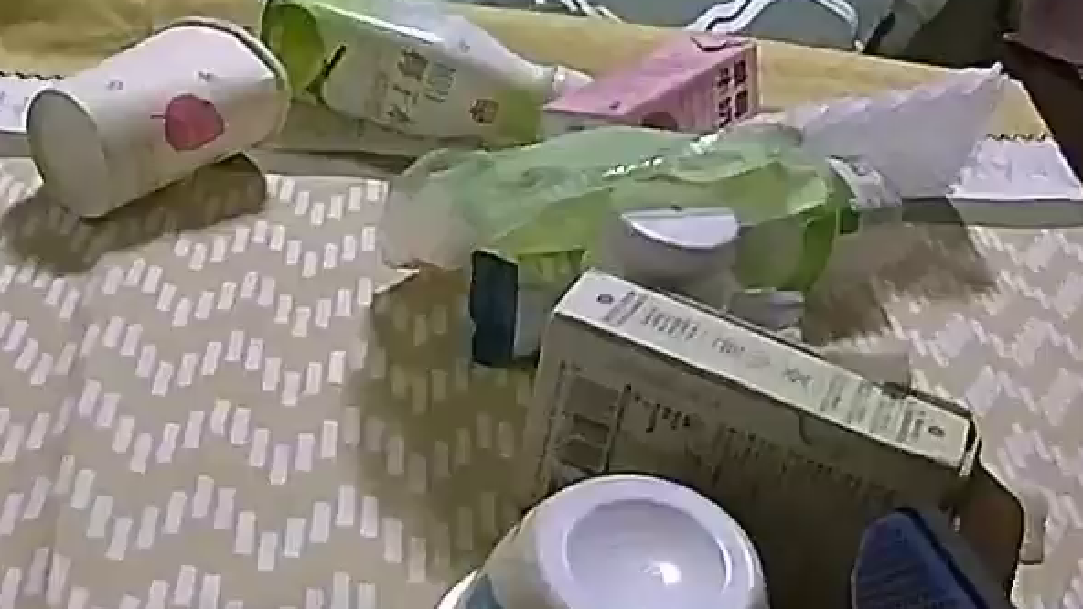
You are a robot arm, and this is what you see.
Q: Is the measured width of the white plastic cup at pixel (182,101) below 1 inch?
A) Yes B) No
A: B
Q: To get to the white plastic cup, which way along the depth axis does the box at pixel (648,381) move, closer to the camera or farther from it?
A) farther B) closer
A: A
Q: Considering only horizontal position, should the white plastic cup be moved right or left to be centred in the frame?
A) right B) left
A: A
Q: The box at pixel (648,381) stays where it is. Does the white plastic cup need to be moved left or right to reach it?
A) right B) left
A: A
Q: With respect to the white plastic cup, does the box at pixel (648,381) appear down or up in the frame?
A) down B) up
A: A
